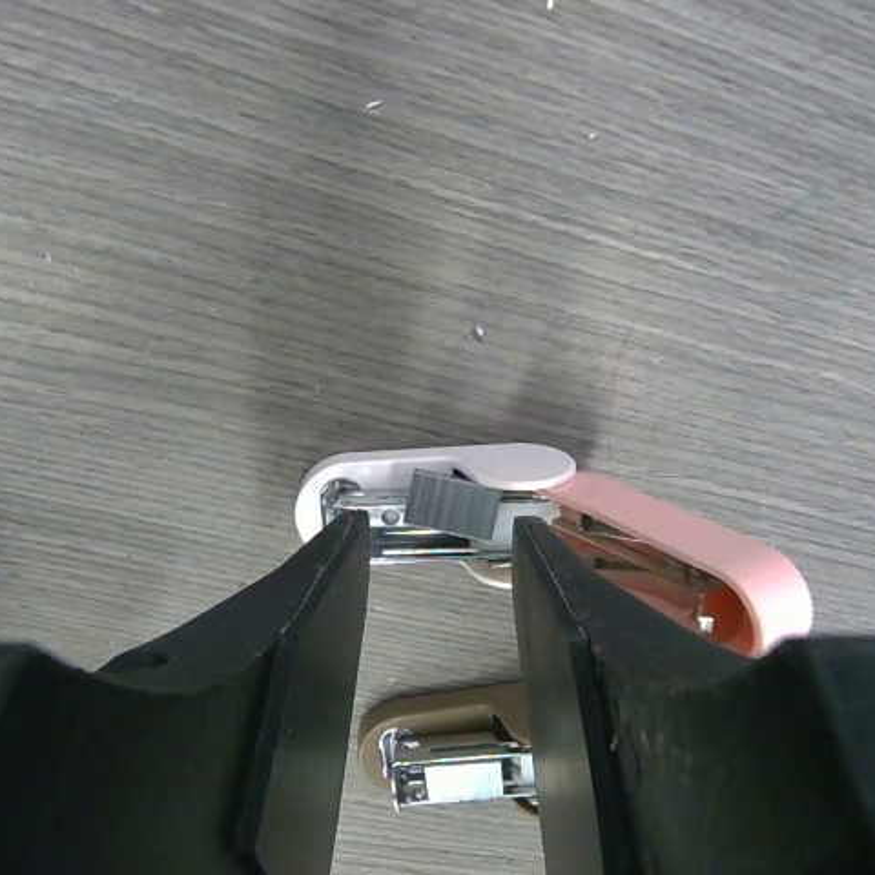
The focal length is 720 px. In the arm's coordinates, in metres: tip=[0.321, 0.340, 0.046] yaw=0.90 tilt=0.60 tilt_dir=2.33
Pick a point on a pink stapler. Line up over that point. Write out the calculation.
Pink stapler: at (442, 502)
Spot straight below the gripper: (434, 509)
Gap right in the picture ≈ 0.002 m
Gap up in the picture ≈ 0.001 m
Picture right, in the arm's axes = (cos(yaw), sin(yaw)) = (cos(0.90), sin(0.90)) = (0.622, 0.783)
Picture up, in the arm's axes = (-sin(yaw), cos(yaw)) = (-0.783, 0.622)
Move = gap right × picture right + gap up × picture up = 0.002 × (0.622, 0.783) + 0.001 × (-0.783, 0.622) = (0.000, 0.002) m
Goal = tip + move = (0.321, 0.340) + (0.000, 0.002) = (0.321, 0.342) m
Length of the move = √(0.000² + 0.002²) = 0.002 m
Already lined up (within 0.02 m)? 0.002 < 0.02, so yes
